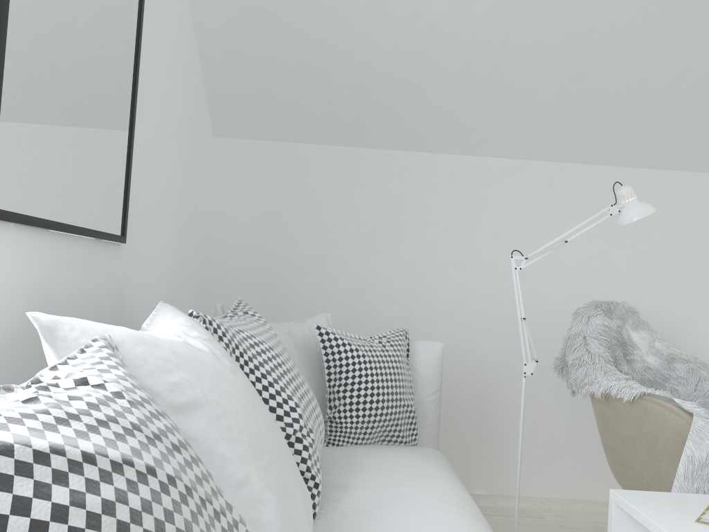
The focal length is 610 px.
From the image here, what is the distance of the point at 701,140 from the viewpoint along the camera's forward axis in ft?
9.34

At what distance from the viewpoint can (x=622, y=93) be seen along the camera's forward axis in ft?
8.65

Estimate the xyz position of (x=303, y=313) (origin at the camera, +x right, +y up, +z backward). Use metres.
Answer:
(-0.24, -0.23, -2.94)

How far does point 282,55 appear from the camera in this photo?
8.34ft

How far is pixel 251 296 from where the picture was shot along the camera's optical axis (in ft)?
9.64

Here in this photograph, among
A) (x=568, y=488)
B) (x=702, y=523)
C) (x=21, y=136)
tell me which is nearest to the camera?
(x=21, y=136)

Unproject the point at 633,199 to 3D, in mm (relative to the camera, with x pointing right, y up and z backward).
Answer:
(969, 230, -2136)

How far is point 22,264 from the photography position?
1.24 metres

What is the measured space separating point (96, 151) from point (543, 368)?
2.26 metres

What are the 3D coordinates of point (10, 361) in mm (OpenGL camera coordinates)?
(-680, -190, -1215)

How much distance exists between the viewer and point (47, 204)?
1.30m

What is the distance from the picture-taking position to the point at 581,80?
2.59 m

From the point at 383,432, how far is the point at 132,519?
1571mm

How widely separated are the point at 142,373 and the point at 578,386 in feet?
5.69

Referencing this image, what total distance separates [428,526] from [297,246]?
1.82 meters

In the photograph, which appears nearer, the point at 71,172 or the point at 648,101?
the point at 71,172

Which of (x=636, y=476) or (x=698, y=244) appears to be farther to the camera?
(x=698, y=244)

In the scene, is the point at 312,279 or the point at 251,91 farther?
the point at 312,279

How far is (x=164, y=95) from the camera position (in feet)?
6.94

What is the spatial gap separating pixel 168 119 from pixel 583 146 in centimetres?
189

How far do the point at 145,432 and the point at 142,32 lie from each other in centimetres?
157

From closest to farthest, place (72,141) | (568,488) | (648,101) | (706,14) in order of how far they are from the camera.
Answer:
(72,141) → (706,14) → (648,101) → (568,488)

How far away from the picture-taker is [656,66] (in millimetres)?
2512
